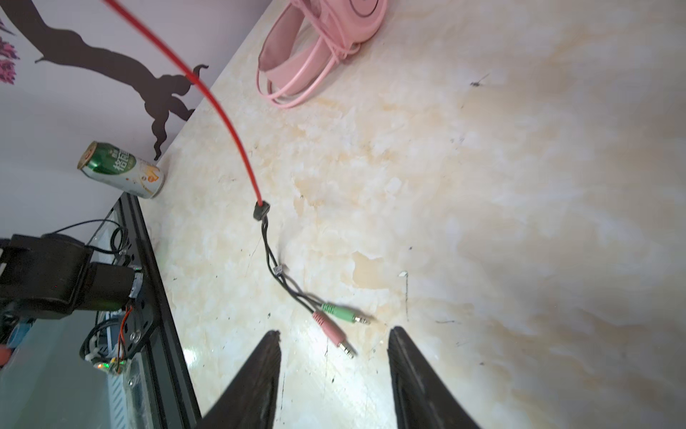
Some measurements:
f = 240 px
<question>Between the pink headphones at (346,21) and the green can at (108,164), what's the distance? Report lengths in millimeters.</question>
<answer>I get 448 mm.</answer>
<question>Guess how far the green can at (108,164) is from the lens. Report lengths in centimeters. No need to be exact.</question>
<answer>Maybe 42 cm.</answer>
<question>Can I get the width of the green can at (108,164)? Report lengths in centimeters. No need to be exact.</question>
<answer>Best guess: 6 cm.</answer>
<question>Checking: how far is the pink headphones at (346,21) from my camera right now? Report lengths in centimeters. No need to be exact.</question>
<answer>Looks like 28 cm.</answer>
